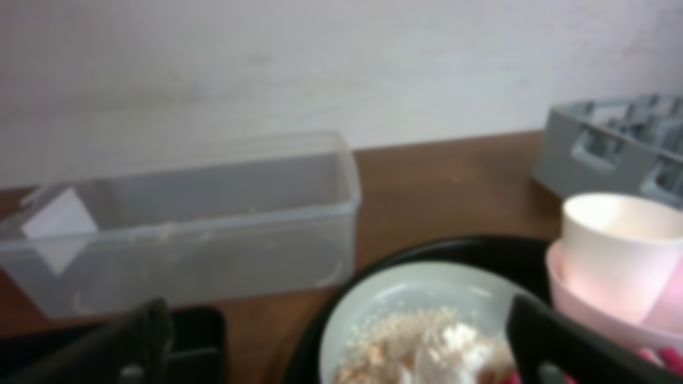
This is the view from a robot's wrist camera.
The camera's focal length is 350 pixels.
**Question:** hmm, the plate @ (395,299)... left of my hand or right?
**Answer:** right

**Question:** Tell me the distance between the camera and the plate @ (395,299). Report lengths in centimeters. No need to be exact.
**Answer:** around 31 cm

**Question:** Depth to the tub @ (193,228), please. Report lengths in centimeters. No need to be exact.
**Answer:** around 27 cm

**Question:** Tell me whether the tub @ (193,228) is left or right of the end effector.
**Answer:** left

